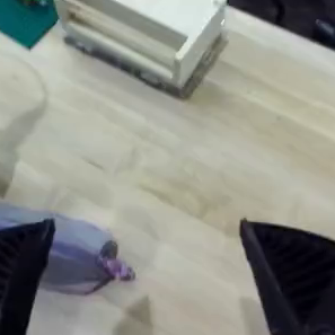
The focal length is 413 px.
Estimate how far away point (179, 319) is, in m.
0.458
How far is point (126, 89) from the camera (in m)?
0.562
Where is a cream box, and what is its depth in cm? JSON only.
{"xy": [144, 30], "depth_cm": 51.0}
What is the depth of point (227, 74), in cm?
56.8
